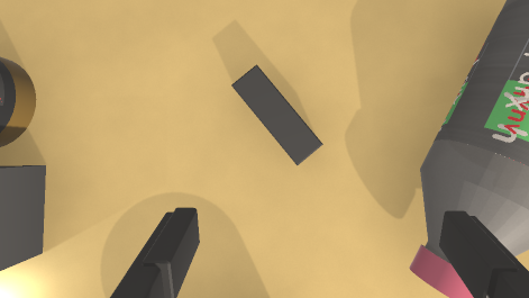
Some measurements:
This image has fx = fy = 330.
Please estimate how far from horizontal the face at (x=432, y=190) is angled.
81 deg
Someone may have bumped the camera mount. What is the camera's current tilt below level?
86 deg
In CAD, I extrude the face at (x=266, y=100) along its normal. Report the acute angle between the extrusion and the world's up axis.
0 deg
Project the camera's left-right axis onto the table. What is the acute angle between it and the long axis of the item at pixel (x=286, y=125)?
51 deg
